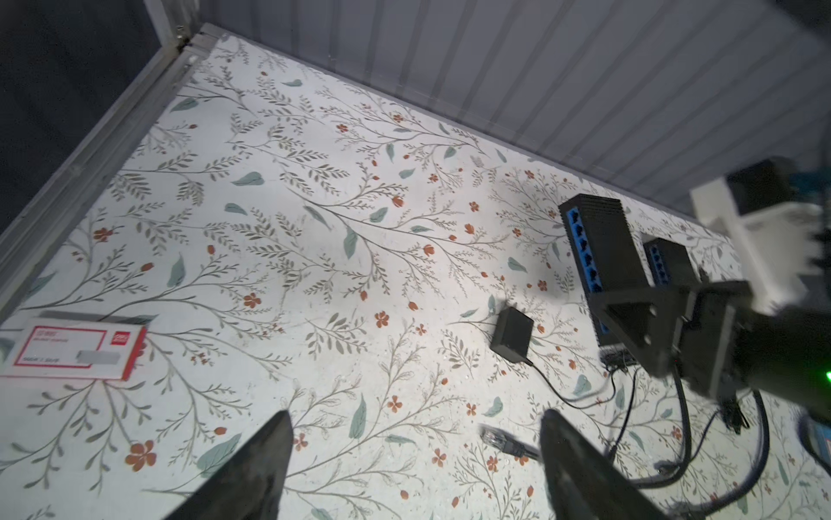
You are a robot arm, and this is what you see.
1. How far do I need to slide sideways to line up with the red-and-white box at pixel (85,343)? No need to be exact.
About 10 in left, I think.
2. Along the approach direction, how far is the red-and-white box past the fingertips? No need to be exact.
4 in from the fingertips.
